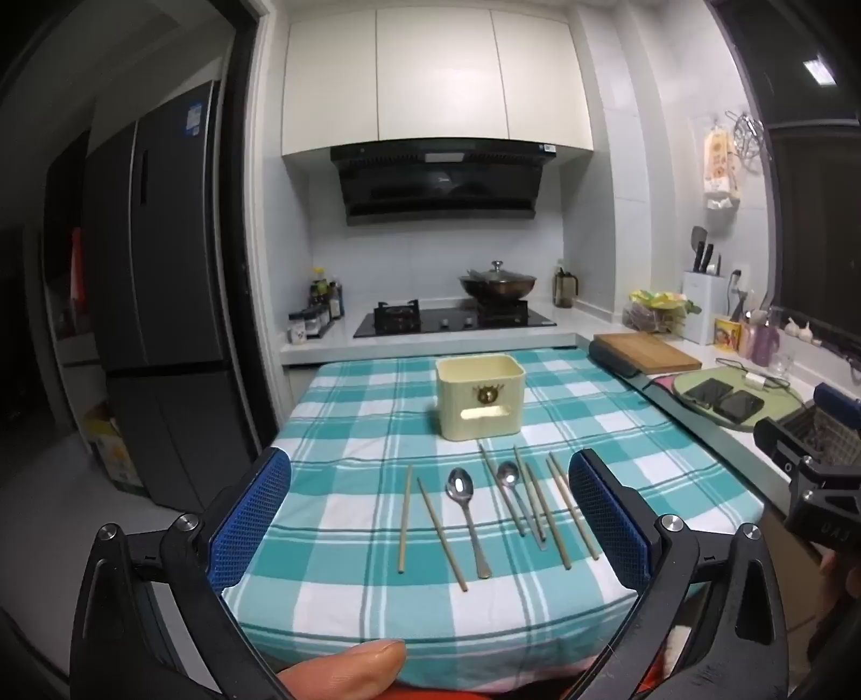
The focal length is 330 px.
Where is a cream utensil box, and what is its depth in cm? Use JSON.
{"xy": [479, 390], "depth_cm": 58.9}
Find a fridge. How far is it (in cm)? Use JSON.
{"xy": [154, 287], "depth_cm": 90.4}
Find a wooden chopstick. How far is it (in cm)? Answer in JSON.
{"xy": [431, 513], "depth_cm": 43.8}
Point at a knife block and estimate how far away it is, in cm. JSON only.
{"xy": [706, 290], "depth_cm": 81.6}
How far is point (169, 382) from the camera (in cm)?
100.7
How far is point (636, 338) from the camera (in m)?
0.91
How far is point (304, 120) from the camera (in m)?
0.99
